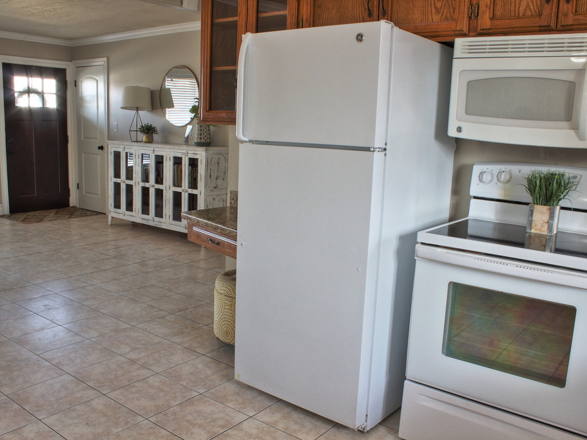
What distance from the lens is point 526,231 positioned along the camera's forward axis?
6.86 ft

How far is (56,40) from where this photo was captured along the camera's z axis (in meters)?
7.01

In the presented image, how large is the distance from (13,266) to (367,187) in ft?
12.2

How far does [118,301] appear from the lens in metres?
3.76

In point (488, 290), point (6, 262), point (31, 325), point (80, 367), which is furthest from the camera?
point (6, 262)

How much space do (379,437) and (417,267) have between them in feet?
2.41

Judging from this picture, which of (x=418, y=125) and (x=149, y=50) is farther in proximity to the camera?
(x=149, y=50)

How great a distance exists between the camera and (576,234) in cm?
210

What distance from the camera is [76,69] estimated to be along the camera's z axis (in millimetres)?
7218

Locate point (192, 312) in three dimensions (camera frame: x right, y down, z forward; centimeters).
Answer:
(-67, 62, 356)

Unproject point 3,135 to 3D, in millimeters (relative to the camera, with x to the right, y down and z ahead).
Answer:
(-3583, -1043, 6652)

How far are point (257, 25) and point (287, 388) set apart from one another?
1759 mm

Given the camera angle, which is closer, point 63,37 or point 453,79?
point 453,79

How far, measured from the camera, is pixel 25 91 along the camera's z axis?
6.84m

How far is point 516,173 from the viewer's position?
2260mm

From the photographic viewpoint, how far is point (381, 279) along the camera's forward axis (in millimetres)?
2078

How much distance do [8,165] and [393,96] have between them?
245 inches

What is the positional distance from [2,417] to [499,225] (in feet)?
7.32

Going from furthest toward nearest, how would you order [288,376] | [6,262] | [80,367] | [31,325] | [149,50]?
[149,50], [6,262], [31,325], [80,367], [288,376]

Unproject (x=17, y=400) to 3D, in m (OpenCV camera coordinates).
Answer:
(-1.23, 0.80, 2.40)

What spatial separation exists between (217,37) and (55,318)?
6.60ft

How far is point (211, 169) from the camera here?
532cm

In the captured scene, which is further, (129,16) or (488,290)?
(129,16)
